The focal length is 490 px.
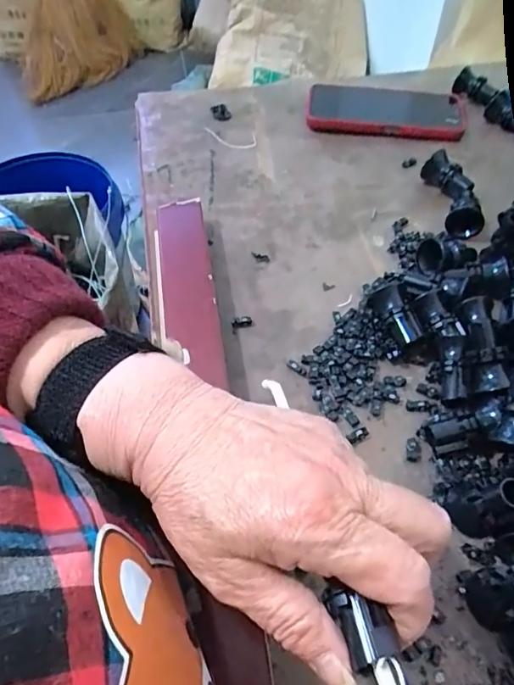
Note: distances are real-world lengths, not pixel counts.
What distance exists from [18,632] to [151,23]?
9.287 feet

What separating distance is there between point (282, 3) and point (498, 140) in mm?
1483

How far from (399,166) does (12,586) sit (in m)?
0.491

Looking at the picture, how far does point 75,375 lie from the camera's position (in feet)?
0.691

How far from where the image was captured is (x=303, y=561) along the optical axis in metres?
0.167

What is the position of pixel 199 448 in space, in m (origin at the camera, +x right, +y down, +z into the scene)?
(-0.022, 0.041, 0.192)

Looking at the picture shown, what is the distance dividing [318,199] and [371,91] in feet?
0.704

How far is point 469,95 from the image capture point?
1.845 ft

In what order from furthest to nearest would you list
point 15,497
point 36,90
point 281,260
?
point 36,90 > point 281,260 > point 15,497

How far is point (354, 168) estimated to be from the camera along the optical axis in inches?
19.72

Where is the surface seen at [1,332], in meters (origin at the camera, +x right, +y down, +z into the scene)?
(-0.107, -0.004, 0.206)

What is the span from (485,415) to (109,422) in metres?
0.231

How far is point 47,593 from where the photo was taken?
139 millimetres

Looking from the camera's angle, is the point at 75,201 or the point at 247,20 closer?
the point at 75,201

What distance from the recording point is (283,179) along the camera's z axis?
1.609 ft

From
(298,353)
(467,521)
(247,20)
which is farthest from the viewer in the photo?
(247,20)

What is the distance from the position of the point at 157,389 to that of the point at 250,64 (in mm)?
1463

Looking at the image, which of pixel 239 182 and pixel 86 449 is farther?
pixel 239 182

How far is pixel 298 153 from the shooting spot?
51.7 cm

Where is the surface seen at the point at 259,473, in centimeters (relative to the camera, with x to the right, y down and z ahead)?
(0.1, 4.8, 18.0)

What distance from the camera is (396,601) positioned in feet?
0.540

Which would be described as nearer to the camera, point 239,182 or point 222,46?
point 239,182

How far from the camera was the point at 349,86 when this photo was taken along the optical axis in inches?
22.76
